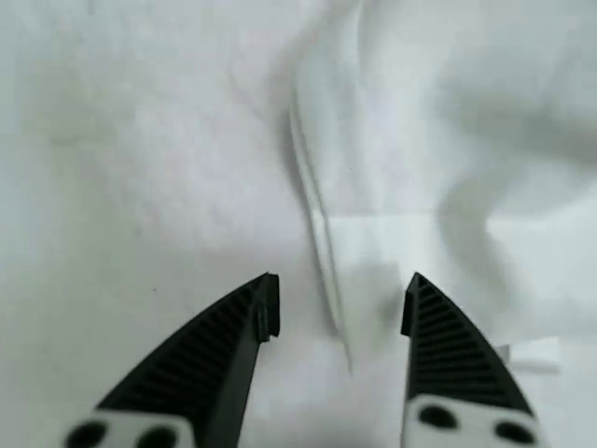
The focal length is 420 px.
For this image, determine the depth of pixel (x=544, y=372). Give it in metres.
0.138 meters
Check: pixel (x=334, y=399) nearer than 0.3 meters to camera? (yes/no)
yes
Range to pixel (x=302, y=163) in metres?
0.140 meters
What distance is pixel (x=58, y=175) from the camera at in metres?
0.154 meters
